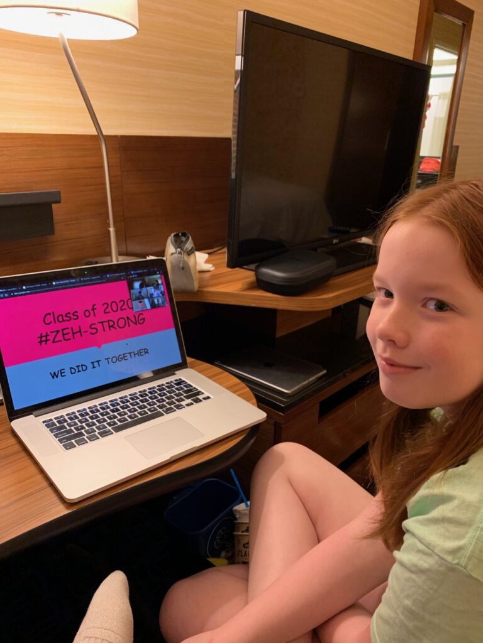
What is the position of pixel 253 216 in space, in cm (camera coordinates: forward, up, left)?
(116, 25, -3)

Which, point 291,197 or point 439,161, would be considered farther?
point 439,161

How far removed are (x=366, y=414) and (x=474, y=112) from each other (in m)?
2.47

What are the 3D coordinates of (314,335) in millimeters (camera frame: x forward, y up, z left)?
(1479, -41, -222)

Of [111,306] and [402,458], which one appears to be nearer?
[402,458]

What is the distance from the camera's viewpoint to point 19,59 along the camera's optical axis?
1037mm

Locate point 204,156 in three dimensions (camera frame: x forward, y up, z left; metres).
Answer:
(1.41, 0.48, 0.11)

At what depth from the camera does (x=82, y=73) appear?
114 centimetres

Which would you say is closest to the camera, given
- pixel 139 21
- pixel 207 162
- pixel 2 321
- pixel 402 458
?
pixel 402 458

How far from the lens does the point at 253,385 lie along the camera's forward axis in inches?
45.4

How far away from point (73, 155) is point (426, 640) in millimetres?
1126

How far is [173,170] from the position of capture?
1.35 metres

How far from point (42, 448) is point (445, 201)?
2.19 ft

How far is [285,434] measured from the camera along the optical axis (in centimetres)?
112

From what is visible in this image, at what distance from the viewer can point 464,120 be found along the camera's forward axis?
2906 mm

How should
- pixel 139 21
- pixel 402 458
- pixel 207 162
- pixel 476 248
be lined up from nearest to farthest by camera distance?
pixel 476 248
pixel 402 458
pixel 139 21
pixel 207 162

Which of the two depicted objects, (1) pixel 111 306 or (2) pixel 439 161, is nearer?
(1) pixel 111 306

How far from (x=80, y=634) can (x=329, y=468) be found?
24.1 inches

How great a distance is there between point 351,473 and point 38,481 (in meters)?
1.06

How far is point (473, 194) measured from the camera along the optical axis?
0.58m

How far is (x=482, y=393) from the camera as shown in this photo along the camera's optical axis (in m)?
0.57

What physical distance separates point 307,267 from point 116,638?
2.77 ft

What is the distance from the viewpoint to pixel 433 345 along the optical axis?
0.54m
